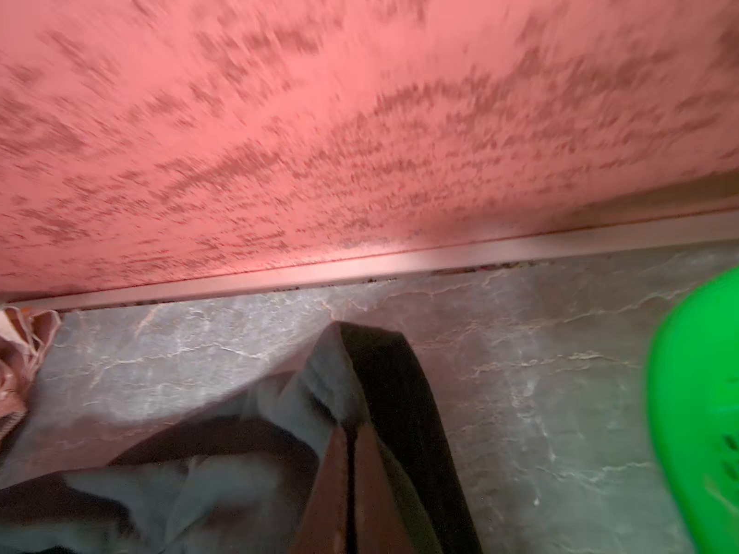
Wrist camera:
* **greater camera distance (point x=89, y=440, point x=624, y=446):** point x=89, y=440
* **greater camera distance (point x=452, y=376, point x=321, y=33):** point x=452, y=376
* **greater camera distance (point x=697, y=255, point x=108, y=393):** point x=108, y=393
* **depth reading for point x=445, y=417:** 22.2 centimeters
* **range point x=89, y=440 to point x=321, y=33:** 40.8 centimeters
